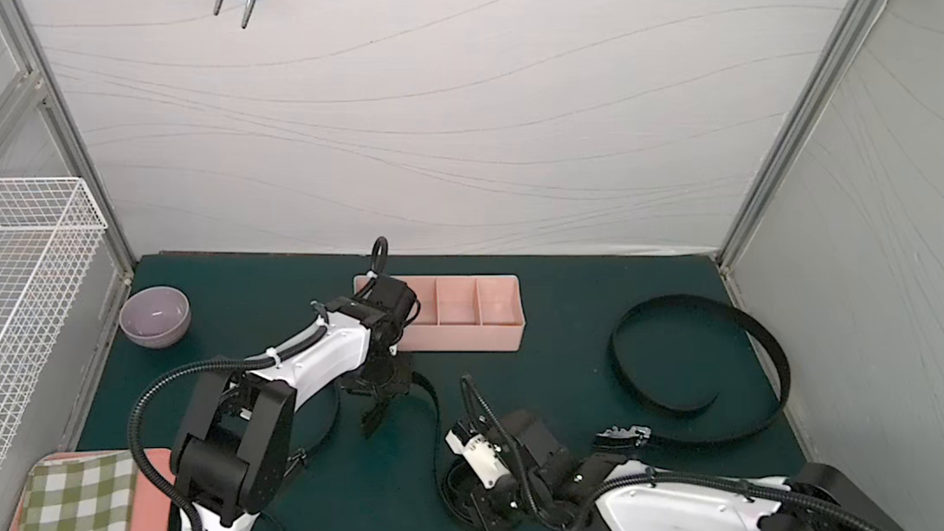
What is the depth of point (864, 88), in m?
0.922
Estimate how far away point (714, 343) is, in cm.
111.5
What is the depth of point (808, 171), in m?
1.051
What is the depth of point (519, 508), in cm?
75.2
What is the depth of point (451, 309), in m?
1.161
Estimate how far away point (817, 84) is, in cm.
97.3
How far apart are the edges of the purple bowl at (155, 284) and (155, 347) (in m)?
0.114
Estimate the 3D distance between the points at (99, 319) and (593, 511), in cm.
95.9
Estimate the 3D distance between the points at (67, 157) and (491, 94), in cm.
70.2
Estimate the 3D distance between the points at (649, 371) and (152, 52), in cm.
94.5
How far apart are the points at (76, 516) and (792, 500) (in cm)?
88.1
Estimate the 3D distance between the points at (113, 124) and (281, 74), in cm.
29.2
